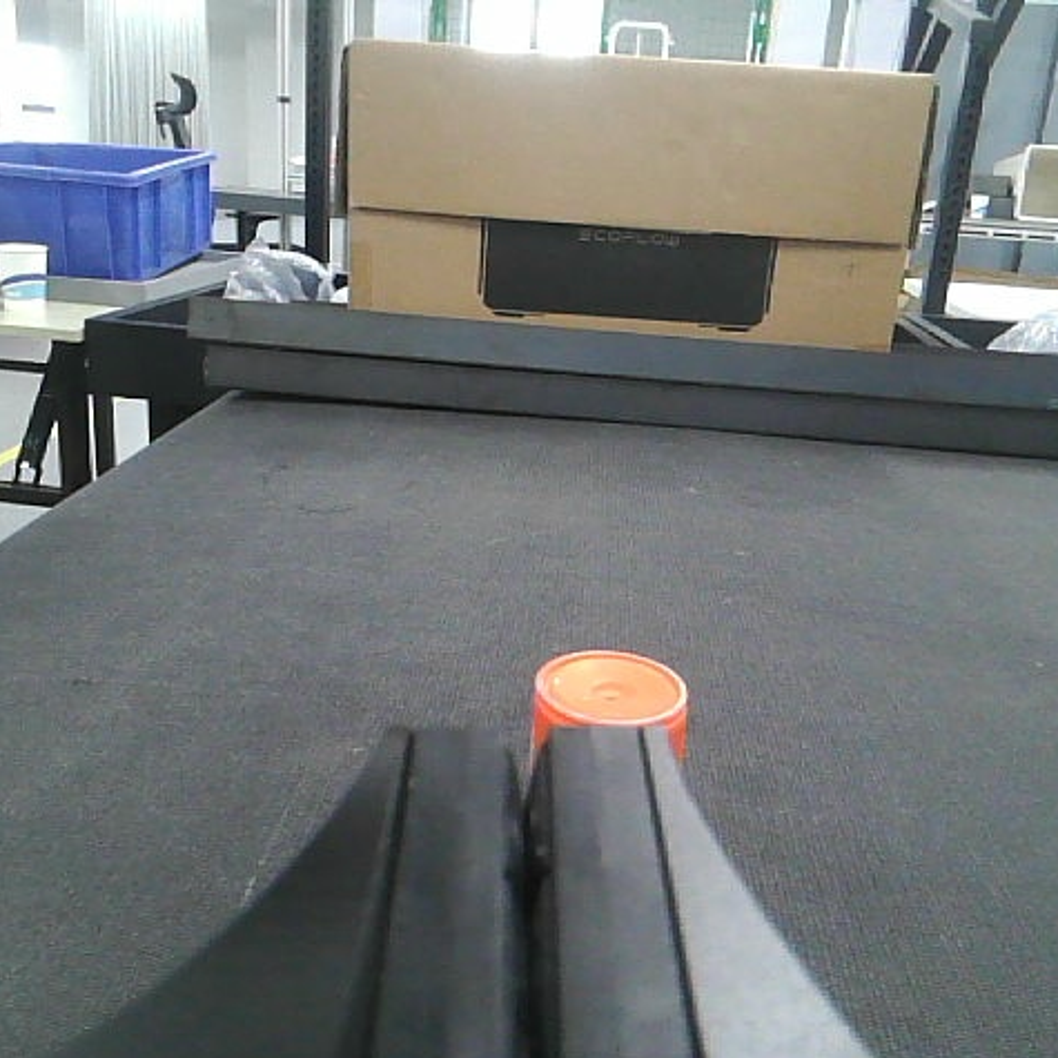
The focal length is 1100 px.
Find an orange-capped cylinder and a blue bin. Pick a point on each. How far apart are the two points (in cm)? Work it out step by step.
Orange-capped cylinder: at (609, 702), depth ~ 32.7 cm
Blue bin: at (65, 201), depth ~ 148.0 cm
Gap across the image ~ 77.3 cm
Depth gap = 148.0 - 32.7 = 115.3 cm
Distance = sqrt(gap across the image**2 + depth gap**2) = sqrt(77.3**2 + 115.3**2) = 138.8 cm
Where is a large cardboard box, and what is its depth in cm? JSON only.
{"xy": [631, 188], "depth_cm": 88.6}
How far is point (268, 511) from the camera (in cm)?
68.2
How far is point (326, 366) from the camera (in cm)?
92.7
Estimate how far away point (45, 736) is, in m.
0.433
